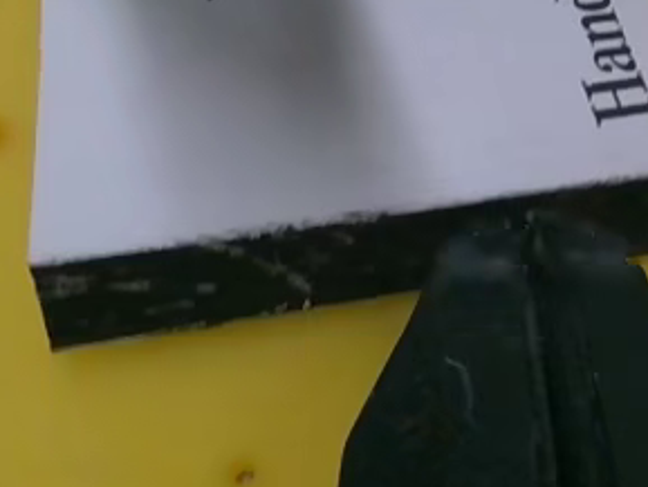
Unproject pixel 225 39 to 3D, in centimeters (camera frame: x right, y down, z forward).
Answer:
(-1.2, -2.6, 11.3)

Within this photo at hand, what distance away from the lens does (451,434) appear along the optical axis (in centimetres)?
6.5

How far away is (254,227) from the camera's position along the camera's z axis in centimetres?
10.1

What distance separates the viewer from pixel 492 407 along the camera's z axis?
6.6 centimetres

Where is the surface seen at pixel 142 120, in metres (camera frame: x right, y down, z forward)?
(-0.022, -0.015, 0.109)

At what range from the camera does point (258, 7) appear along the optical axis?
0.115 meters

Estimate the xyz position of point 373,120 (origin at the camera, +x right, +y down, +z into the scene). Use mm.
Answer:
(6, -15, 106)

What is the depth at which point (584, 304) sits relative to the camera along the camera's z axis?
73mm

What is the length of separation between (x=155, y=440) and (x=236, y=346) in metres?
0.014

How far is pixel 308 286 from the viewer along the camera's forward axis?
10.5cm

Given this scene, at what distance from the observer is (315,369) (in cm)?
10.8

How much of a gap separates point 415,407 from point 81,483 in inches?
2.05

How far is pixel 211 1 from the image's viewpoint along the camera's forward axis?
0.116m

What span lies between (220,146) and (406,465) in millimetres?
53

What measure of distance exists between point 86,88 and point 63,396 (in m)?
0.037

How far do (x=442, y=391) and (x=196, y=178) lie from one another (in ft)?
0.155

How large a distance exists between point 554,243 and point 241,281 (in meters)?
0.037

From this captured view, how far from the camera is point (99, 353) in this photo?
11.1 cm
